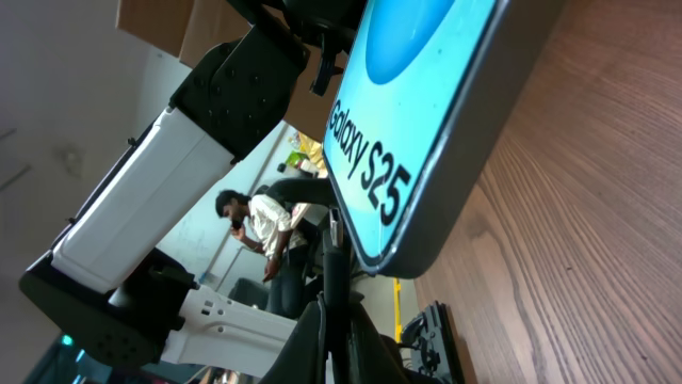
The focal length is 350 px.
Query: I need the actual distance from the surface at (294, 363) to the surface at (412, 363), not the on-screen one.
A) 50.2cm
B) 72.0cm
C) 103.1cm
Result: A
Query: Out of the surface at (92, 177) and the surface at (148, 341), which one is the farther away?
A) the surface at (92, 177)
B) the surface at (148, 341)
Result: A
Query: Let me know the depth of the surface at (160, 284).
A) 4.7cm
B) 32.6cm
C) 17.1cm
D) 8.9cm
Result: B
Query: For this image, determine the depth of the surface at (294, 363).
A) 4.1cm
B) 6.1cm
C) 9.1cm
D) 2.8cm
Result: B
